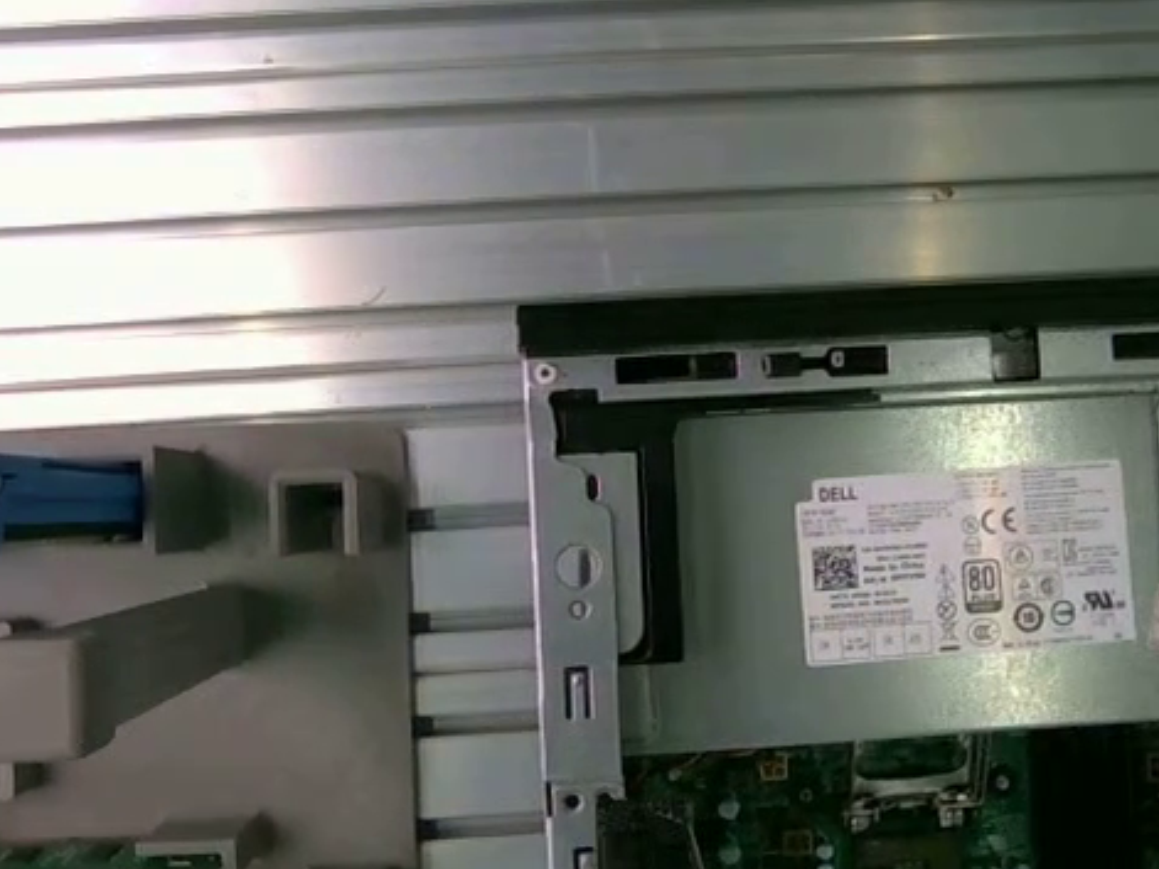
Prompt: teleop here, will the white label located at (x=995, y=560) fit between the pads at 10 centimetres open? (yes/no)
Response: Yes.

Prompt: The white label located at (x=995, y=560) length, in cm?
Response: Roughly 7.7 centimetres.

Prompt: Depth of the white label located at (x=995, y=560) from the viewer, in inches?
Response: Roughly 8.8 inches.

